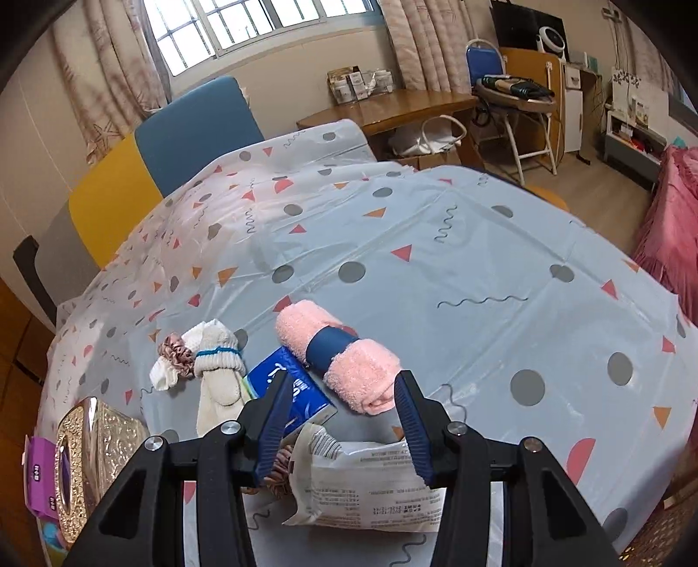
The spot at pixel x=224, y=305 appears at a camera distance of 32.3 centimeters.
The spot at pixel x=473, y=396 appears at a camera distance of 18.1 centimeters.
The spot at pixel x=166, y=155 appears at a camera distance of 62.1 centimeters.
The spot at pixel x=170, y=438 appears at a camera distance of 22.8 centimeters.
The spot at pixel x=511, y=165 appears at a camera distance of 116.4 centimeters.
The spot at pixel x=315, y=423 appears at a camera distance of 18.8 centimeters.
